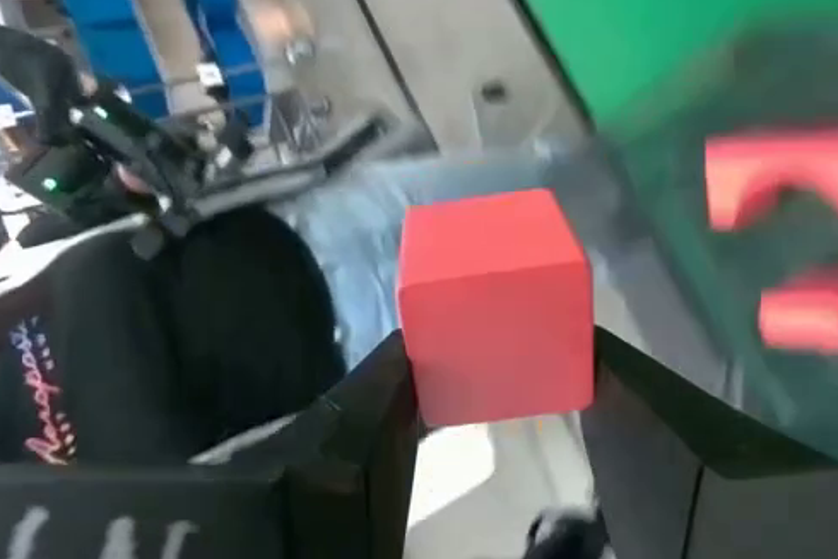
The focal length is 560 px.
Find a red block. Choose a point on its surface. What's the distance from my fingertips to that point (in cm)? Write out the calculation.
Where the fingertips would meet: at (488, 350), depth: about 10.9 cm
Red block: at (495, 277), depth: about 8.9 cm
Forward = object depth - fingertip depth = 8.9 - 10.9 = -2.0 cm
Right of the fingertips: about -0.1 cm
Down from the fingertips: about -1.5 cm
Straight-line distance = sqrt(forward^2 + right^2 + down^2) = sqrt((-2.0)^2 + (-0.1)^2 + (-1.5)^2) = 2.5 cm
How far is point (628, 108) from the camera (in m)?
0.282
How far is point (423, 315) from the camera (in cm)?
9.2
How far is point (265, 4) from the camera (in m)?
3.003
